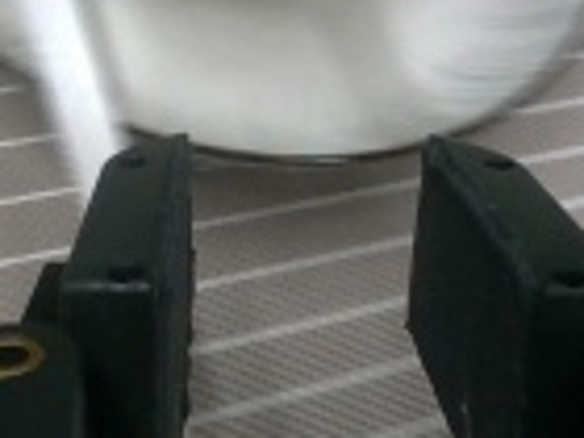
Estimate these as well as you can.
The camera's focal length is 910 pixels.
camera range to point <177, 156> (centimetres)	11
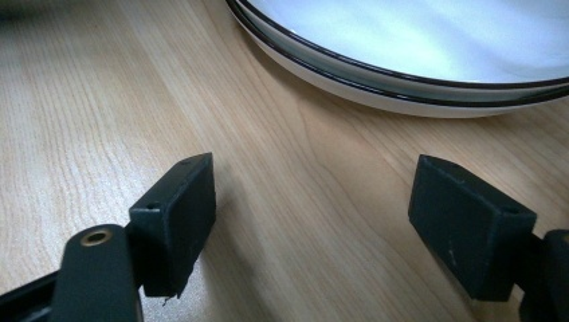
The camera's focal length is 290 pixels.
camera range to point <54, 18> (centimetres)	16
